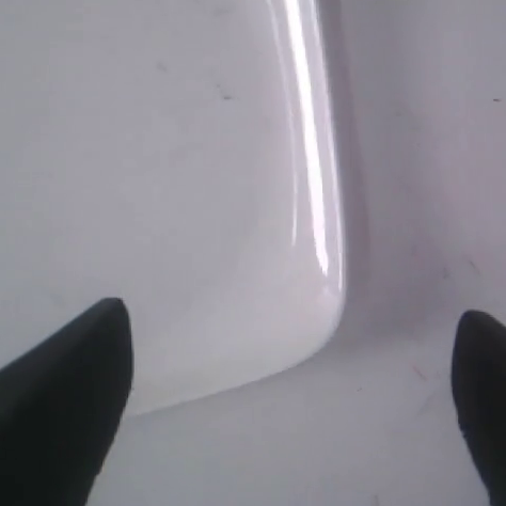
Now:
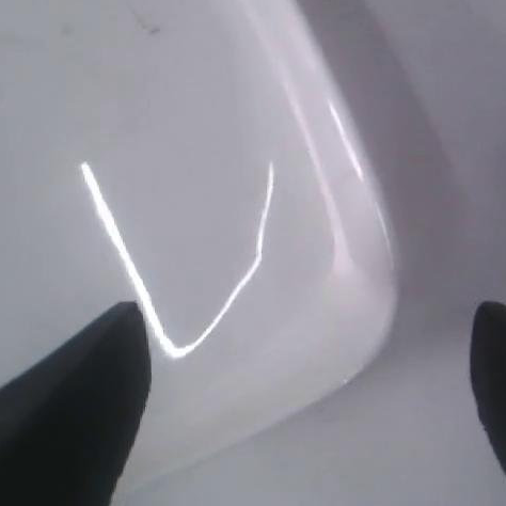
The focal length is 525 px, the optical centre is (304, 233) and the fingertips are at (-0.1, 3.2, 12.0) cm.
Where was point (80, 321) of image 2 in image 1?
[83, 303]
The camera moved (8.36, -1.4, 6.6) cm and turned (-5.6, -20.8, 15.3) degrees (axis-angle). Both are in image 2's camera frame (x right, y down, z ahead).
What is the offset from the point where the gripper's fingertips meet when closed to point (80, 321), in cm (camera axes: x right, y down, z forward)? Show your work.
Match in image 1: (83, 303)
Lens distortion: small
Corrected for the turn = (83, 303) rotated by (5.6, 20.8, -15.3) degrees = (302, 275)
Shift in x = 302 - 80 = 222 px
Pixels from centre = 302 - 304 = -2 px
Depth = (focal length * move right - pixels from centre * move ahead) / shift = (525 * 8.36 - (-2) * 6.6) / 222 = (4389 - (-13.2)) / 222 = 4402.2 / 222 = 19.8 cm
Right of the camera = (x - centre x) * depth / focal length = (80 - 304) * 19.8 / 525 = -8.4 cm
Down from the camera = (y - centre y) * depth / focal length = (321 - 233) * 19.8 / 525 = 3.3 cm
From the fingertips = (right, down, depth) - fingertips = (-8.4, 3.3, 19.8) - (-0.1, 3.2, 12.0) = (-8.3, 0.1, 7.8) cm
Between the fingers? no
